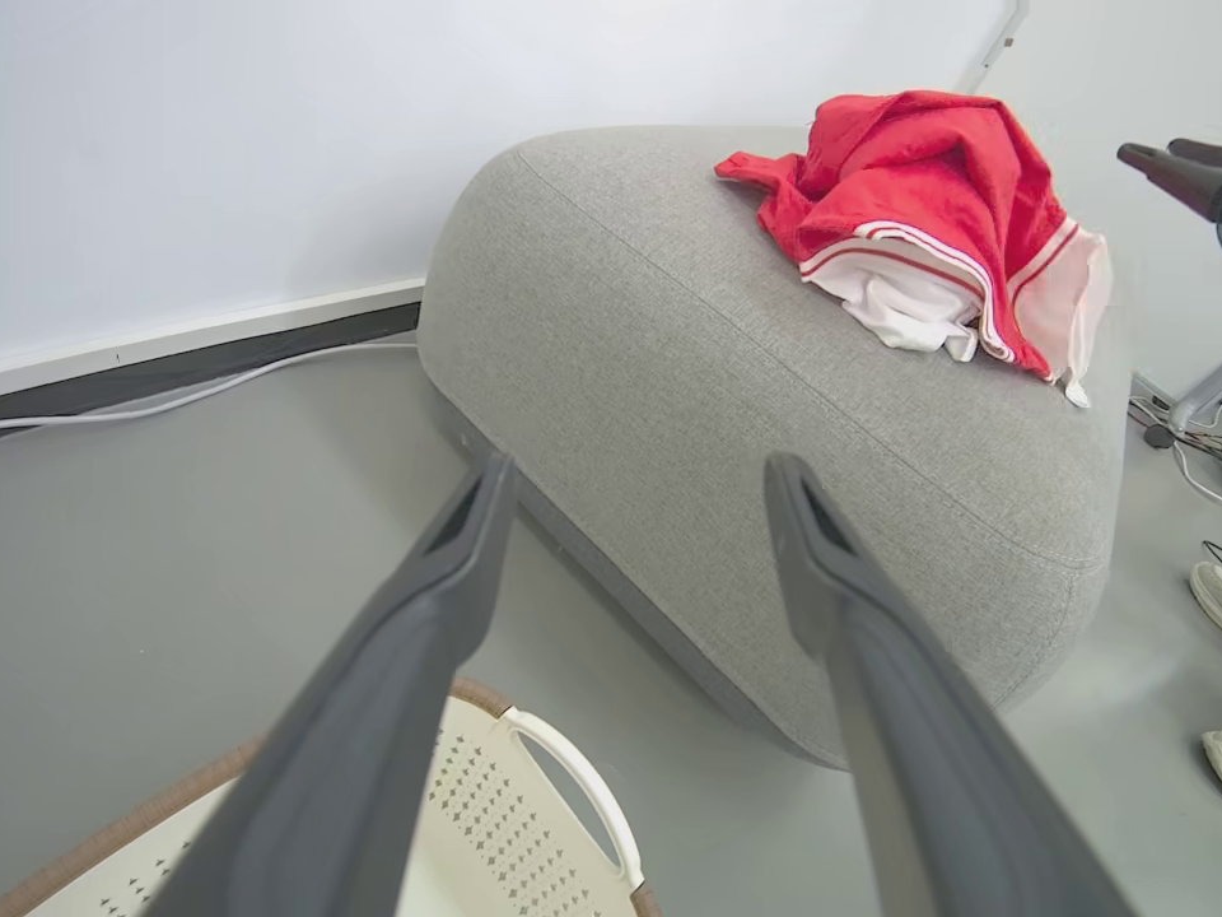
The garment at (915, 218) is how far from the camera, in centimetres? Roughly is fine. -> 37 centimetres
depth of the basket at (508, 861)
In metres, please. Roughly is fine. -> 0.35 metres
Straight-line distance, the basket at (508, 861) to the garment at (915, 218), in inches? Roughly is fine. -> 17 inches
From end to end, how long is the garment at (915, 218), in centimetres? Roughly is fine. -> 26 centimetres
